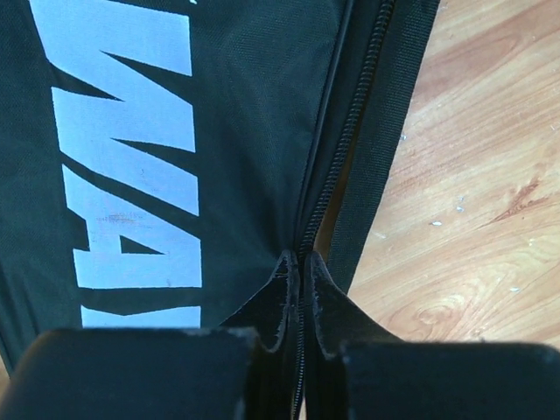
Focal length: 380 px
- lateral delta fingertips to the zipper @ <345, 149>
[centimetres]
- right by 1.6 cm
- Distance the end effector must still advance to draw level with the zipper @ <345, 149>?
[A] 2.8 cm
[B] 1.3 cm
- A
